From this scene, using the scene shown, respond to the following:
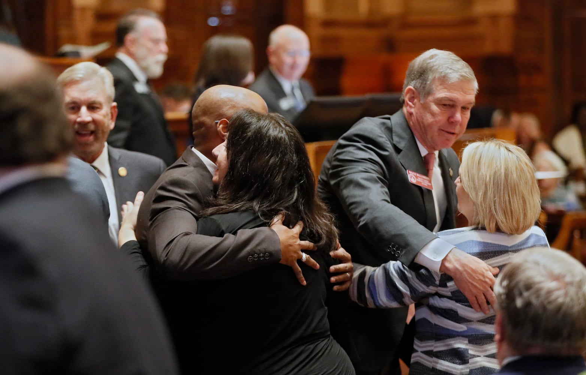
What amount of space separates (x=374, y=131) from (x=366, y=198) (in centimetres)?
56

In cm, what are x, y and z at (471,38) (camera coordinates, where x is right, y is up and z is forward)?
(196, 164, 1451)

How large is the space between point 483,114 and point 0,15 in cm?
545

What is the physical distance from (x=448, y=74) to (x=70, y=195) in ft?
9.74

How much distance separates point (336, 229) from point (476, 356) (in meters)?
0.58

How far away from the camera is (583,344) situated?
2689mm

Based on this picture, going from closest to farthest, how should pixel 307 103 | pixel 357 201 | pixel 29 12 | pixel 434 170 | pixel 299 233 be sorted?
pixel 299 233, pixel 357 201, pixel 434 170, pixel 307 103, pixel 29 12

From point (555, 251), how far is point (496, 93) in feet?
42.8

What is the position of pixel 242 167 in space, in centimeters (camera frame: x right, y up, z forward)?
(-14, 6, 374)

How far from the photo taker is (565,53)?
16.2 meters

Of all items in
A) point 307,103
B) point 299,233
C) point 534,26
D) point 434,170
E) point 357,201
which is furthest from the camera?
point 534,26

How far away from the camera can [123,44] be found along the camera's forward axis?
26.3ft

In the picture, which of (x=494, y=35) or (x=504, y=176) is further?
(x=494, y=35)

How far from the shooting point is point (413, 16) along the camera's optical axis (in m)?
14.7

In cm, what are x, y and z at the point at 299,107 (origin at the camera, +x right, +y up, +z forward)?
(5, 57, 945)

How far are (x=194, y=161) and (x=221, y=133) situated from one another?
0.14 metres

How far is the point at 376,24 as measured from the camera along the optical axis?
1478 cm

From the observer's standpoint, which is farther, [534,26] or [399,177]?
[534,26]

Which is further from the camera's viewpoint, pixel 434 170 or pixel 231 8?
pixel 231 8

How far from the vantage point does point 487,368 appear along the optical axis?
3.97 m

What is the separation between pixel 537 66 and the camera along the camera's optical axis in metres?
15.6

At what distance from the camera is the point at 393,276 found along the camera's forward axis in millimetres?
4332

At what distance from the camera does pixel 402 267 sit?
169 inches
